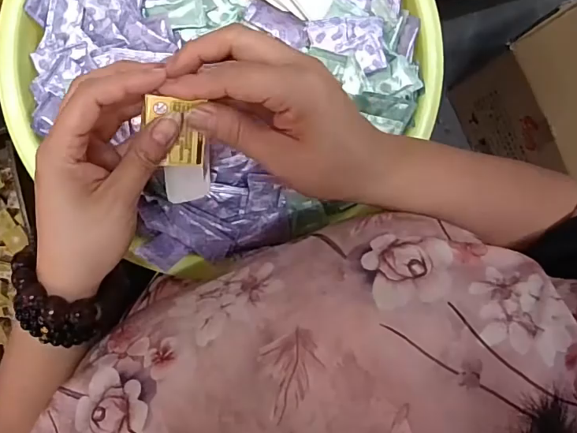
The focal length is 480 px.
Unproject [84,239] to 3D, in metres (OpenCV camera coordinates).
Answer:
(-0.109, 0.014, 0.244)

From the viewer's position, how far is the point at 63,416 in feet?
0.76

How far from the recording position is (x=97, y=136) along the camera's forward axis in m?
0.28

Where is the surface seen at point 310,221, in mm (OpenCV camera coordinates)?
(17, 4, 385)

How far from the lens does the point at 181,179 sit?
1.105ft

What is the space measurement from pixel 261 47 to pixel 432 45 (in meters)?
0.19

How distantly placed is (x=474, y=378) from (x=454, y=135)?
0.99 meters

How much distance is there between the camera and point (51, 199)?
0.24 meters

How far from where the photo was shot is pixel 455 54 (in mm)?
1110

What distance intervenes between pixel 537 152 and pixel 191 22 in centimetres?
74.0

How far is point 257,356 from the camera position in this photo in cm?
23.2

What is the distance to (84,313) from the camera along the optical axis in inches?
10.07

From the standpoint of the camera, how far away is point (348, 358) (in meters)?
0.22

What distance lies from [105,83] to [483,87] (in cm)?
90.3

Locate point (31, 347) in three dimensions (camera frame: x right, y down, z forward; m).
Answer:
(-0.165, 0.094, 0.282)

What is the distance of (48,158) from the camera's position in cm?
23.2
